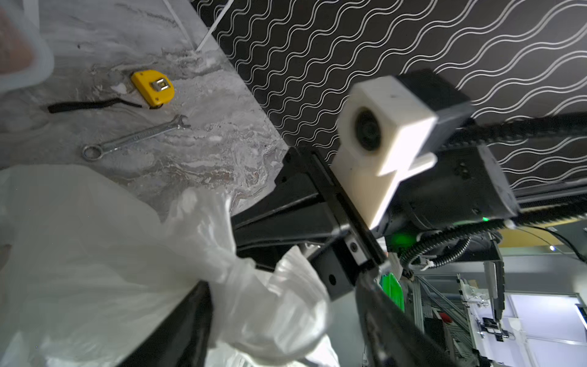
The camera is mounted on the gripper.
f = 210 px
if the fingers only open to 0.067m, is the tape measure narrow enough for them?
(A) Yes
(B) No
(A)

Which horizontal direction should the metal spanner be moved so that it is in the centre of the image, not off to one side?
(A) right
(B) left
(A)

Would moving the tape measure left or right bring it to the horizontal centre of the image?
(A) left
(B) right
(B)

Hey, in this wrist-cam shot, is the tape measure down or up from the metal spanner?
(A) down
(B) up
(B)

